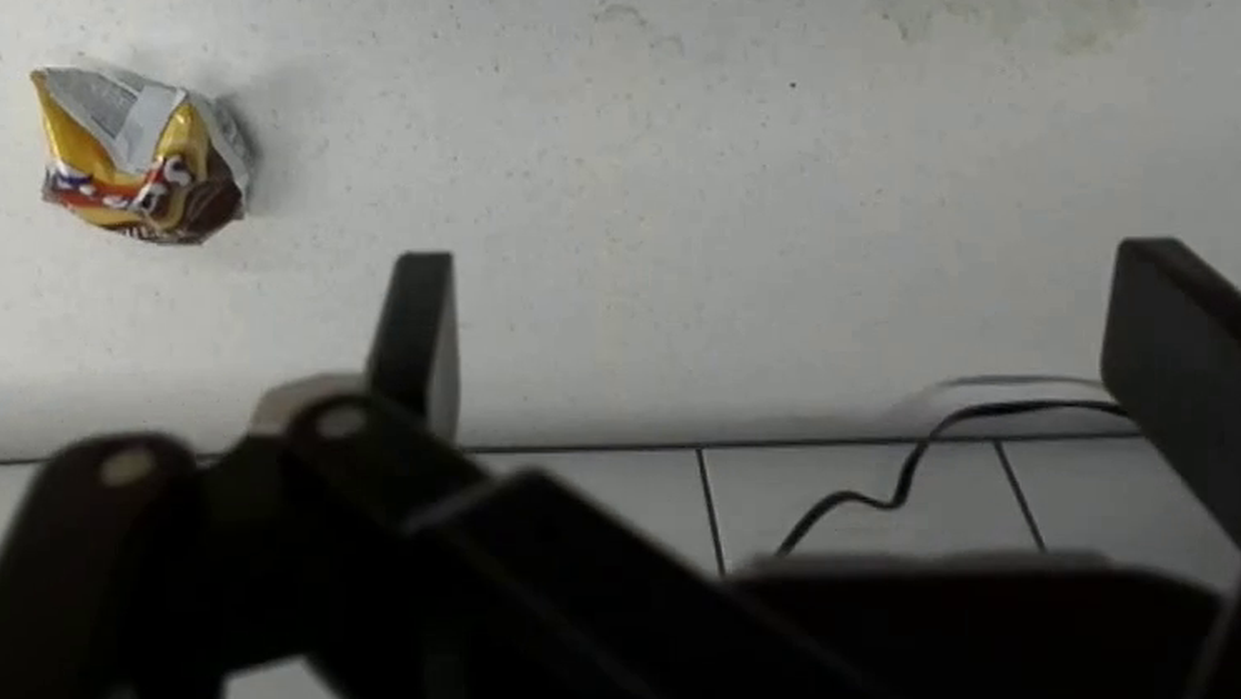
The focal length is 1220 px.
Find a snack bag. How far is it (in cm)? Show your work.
Position in the image: (153, 167)
Opposite edges: (46, 131), (246, 186)
Apparent span = √((246 - 46)² + (186 - 131)²) = 207 px
Actual span ≈ 9.9 cm
Distance from the camera = focal length · actual span / apparent span = 1220 · 9.9 / 207 = 58.3 cm
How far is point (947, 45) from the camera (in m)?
0.614
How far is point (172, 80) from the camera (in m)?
0.598
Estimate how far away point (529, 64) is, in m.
0.606
